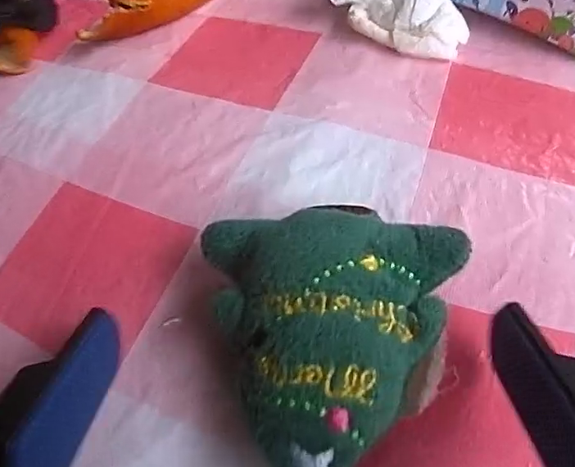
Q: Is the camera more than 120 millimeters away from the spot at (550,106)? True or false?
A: true
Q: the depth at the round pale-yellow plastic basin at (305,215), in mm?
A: not visible
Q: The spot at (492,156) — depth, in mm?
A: 154 millimeters
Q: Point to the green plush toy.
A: (338,350)
